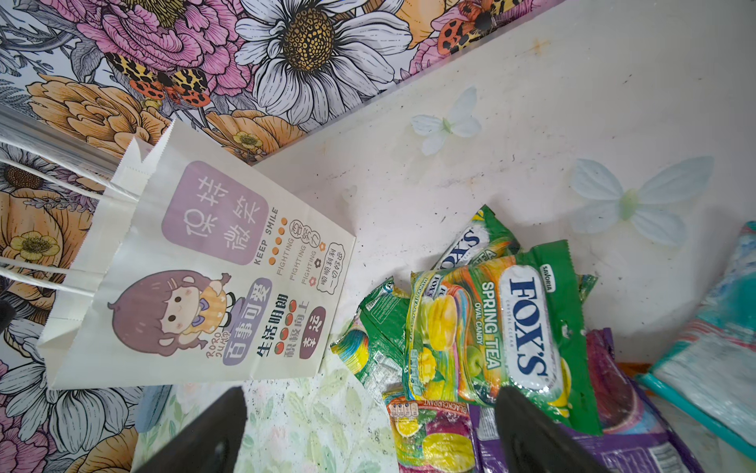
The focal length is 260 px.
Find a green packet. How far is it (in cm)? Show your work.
Pixel: (494, 316)
Endpoints: (402, 366), (584, 337)
Apparent size = sqrt((584 - 402)**2 + (366 - 337)**2) = 184 px
Actual size ~ 16.3 cm
Distance from the camera = focal length * actual size / apparent size = 260 * 16.3 / 184 = 23.0 cm
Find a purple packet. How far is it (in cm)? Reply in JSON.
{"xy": [639, 445], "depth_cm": 17.8}
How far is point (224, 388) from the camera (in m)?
0.494
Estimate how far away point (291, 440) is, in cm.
39.3
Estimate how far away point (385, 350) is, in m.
0.323
